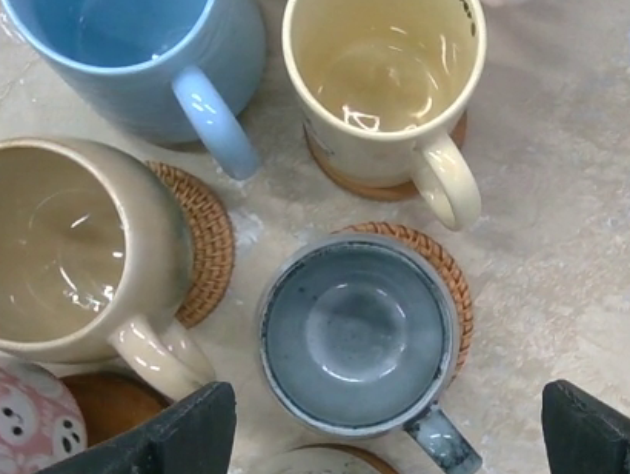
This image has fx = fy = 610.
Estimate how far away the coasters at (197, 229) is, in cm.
33.3
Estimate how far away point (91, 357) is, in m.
0.264
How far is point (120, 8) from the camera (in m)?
0.313
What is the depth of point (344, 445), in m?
0.343
